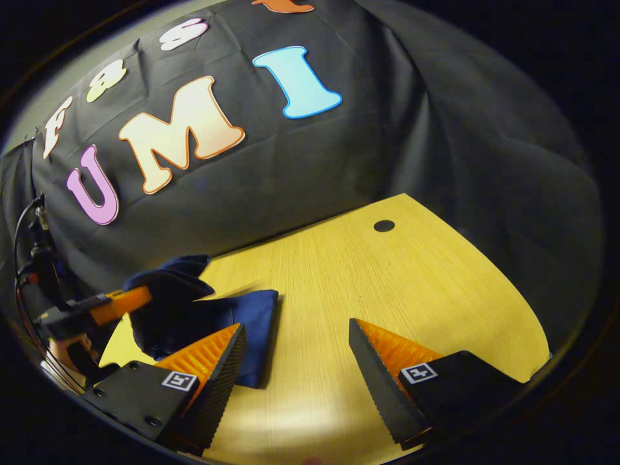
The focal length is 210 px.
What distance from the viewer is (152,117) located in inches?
14.13

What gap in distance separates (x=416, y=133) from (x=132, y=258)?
1113mm

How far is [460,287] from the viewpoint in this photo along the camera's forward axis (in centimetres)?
30.1

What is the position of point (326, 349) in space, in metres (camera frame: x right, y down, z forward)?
(0.031, 0.219, 0.294)

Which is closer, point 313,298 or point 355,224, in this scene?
point 313,298

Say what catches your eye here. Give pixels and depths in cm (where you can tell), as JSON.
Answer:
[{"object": "table", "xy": [398, 285], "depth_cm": 36.5}, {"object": "jeans", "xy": [252, 316], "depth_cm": 37.8}, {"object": "cuffs", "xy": [172, 274]}]

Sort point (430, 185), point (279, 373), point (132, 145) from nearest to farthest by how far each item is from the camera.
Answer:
point (279, 373) → point (132, 145) → point (430, 185)

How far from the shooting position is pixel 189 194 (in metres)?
0.509

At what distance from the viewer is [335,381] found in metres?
0.237

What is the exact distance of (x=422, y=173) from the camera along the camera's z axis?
0.611 m

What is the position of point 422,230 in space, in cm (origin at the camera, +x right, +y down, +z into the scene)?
(28.8, -0.8, 47.8)

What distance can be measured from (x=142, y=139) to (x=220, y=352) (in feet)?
2.060

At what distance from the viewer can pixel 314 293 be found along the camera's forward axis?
0.415 metres

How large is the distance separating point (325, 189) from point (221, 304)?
0.450 m

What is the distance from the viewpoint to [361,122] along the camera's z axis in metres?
0.503

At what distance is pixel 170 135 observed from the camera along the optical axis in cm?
40.6

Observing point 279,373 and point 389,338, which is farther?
point 279,373

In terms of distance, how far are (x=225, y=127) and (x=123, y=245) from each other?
0.576m
